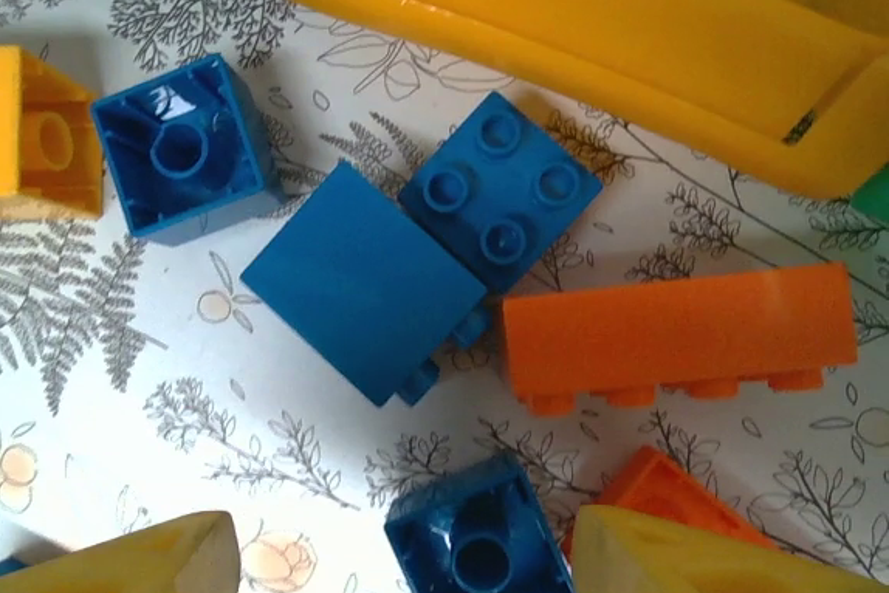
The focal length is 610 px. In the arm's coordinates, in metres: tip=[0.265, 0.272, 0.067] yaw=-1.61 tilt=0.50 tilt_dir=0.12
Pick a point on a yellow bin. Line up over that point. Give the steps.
Yellow bin: at (564, 28)
Where the gripper would land: (423, 464)
Offset right in the picture ≈ 0.030 m
Offset up in the picture ≈ 0.086 m
Picture right, in the arm's axes = (cos(yaw), sin(yaw)) = (cos(-1.61), sin(-1.61)) = (-0.039, -0.999)
Picture up, in the arm's axes = (-sin(yaw), cos(yaw)) = (0.999, -0.039)
Move = offset right × picture right + offset up × picture up = 0.030 × (-0.039, -0.999) + 0.086 × (0.999, -0.039) = (0.085, -0.033) m
New position = tip + move = (0.265, 0.272) + (0.085, -0.033) = (0.350, 0.239) m
Distance to move = √(0.085² + (-0.033)²) = 0.091 m
Lined up already (within 0.02 m)? 0.091 ≥ 0.02, so no
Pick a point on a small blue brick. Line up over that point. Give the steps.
Small blue brick: at (479, 556)
Where the gripper would land: (423, 464)
Offset right in the picture ≈ 0.012 m
Offset up in the picture ≈ -0.016 m
Picture right, in the arm's axes = (cos(yaw), sin(yaw)) = (cos(-1.61), sin(-1.61)) = (-0.039, -0.999)
Picture up, in the arm's axes = (-sin(yaw), cos(yaw)) = (0.999, -0.039)
Move = offset right × picture right + offset up × picture up = 0.012 × (-0.039, -0.999) + (-0.016) × (0.999, -0.039) = (-0.016, -0.011) m
New position = tip + move = (0.265, 0.272) + (-0.016, -0.011) = (0.249, 0.261) m
Distance to move = √((-0.016)² + (-0.011)²) = 0.019 m
Lined up already (within 0.02 m)? 0.019 < 0.02, so yes
